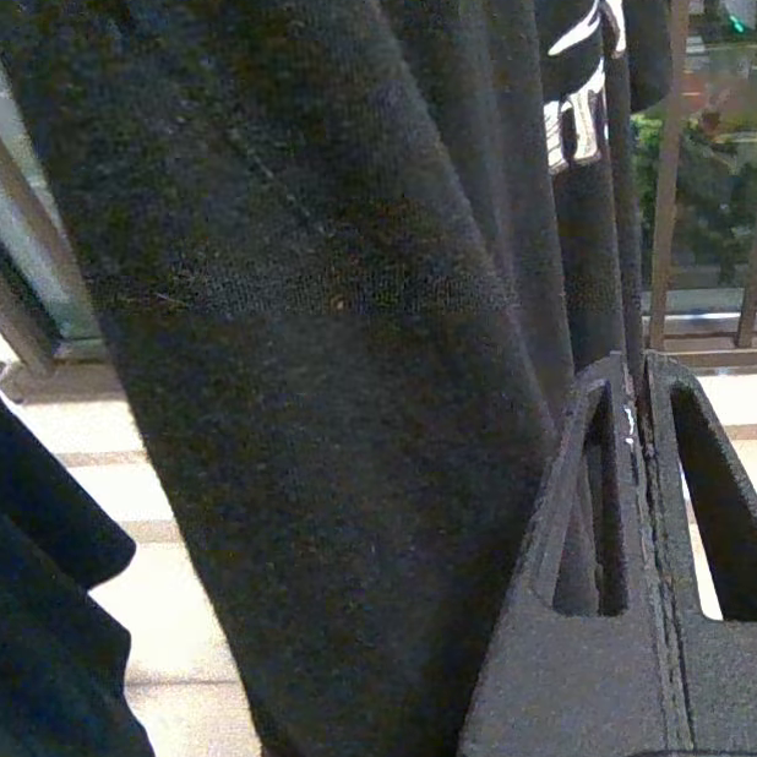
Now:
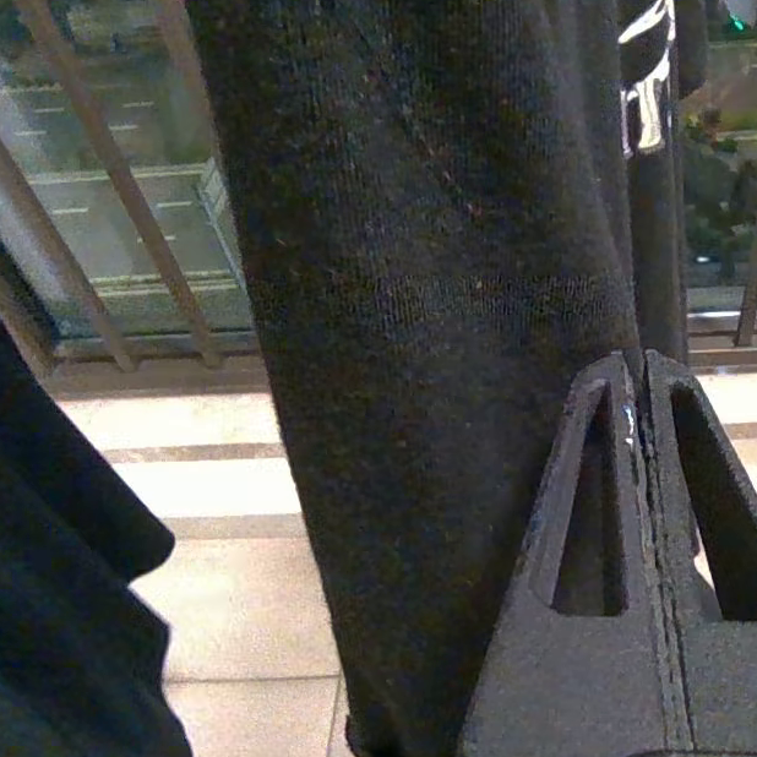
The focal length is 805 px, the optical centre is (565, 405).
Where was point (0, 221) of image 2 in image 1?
[1, 222]
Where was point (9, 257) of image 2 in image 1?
[10, 259]
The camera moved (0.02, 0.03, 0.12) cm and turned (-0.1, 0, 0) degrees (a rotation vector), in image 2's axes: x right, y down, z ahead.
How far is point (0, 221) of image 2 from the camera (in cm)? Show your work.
Same point in image 1: (1, 222)
Lens distortion: small
Corrected for the turn = (1, 222) rotated by (0.1, 0, 0) degrees = (1, 221)
Disparity in x = 1 - 0 = 1 px, too small to triangulate
Depth ≈ 106.2 cm
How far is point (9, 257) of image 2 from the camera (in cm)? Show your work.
Same point in image 1: (10, 259)
Lens distortion: small
Corrected for the turn = (10, 259) rotated by (0.1, 0, 0) degrees = (10, 258)
Disparity in x = 10 - 9 = 1 px, too small to triangulate
Depth ≈ 109.5 cm
